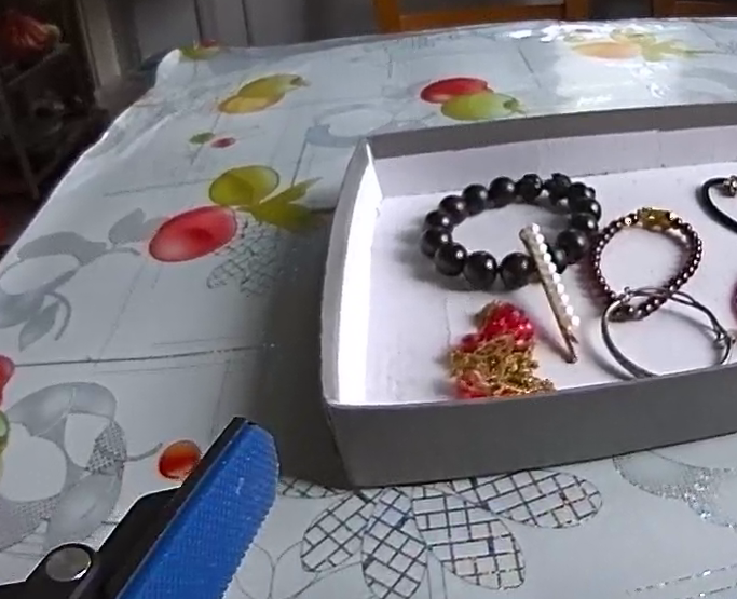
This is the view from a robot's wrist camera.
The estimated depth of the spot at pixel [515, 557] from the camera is 0.178 meters.
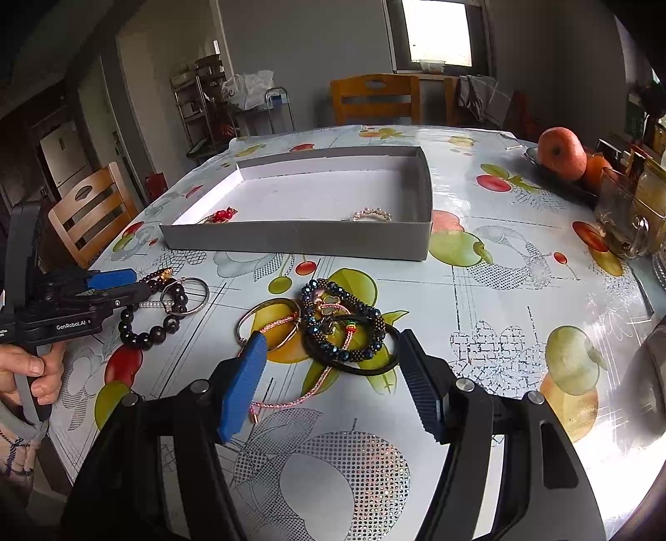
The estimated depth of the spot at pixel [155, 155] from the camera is 1.788 meters.
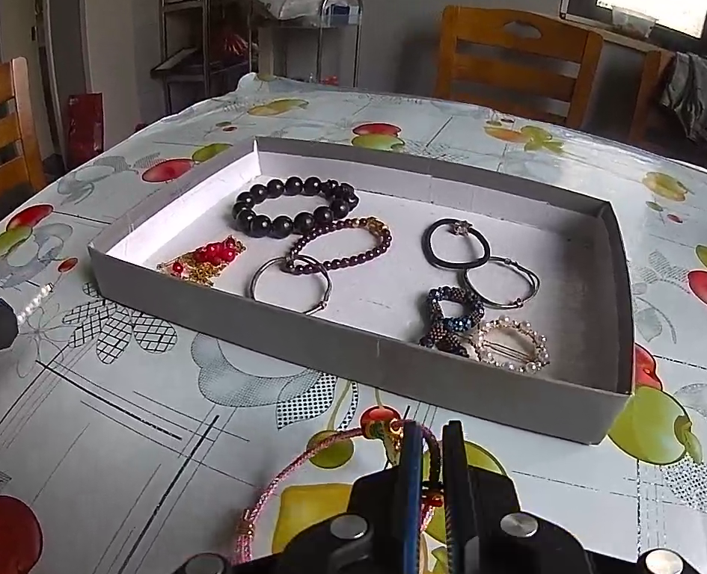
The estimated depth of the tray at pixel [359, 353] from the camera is 0.195 meters.
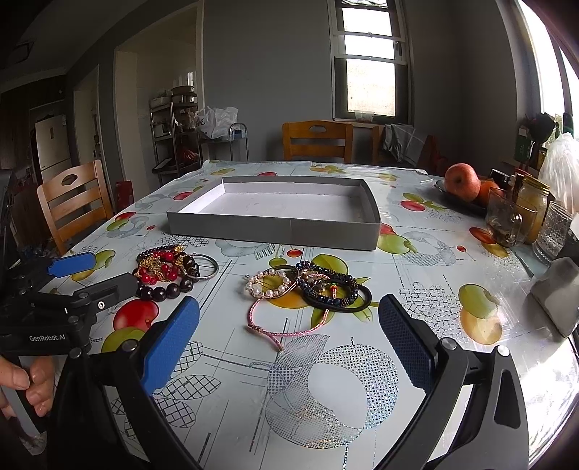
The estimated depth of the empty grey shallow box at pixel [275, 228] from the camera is 0.269 meters.
